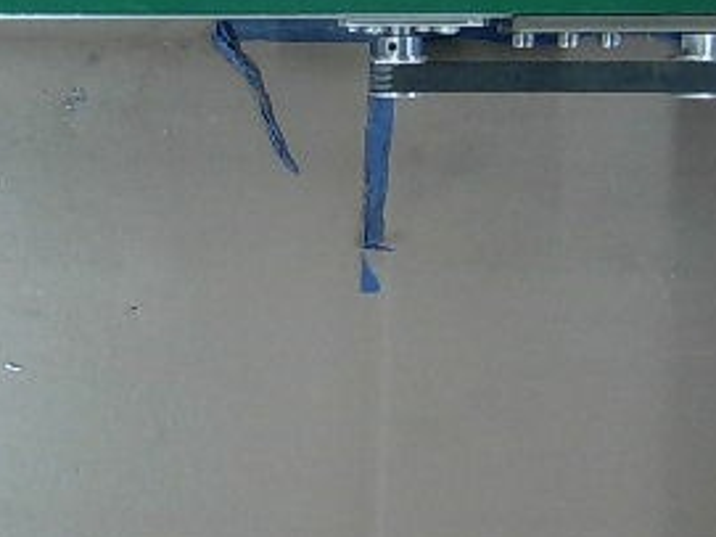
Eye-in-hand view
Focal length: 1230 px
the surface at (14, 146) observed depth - 462 millimetres
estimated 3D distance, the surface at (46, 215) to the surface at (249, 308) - 87 millimetres
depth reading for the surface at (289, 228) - 477 millimetres
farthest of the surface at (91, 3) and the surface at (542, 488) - The surface at (542, 488)
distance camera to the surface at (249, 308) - 481 millimetres
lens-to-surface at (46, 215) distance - 468 millimetres
